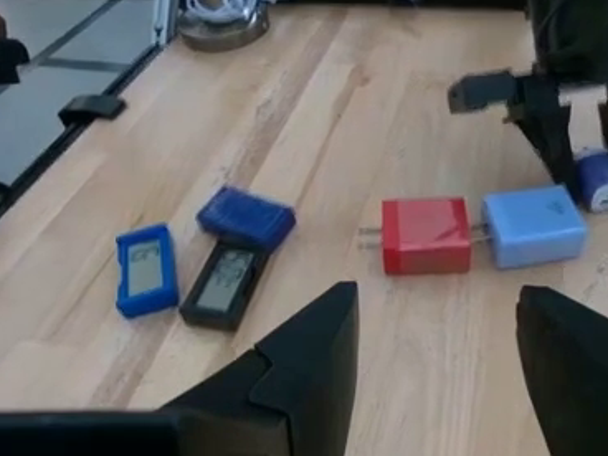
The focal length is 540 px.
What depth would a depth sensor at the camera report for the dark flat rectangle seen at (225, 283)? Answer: Roughly 33.5 cm
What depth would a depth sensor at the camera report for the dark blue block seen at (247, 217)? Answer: Roughly 36.9 cm
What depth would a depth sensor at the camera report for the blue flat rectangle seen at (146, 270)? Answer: Roughly 34.7 cm
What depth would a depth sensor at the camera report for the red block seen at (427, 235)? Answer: Roughly 33.3 cm
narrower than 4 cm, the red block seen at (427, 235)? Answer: No
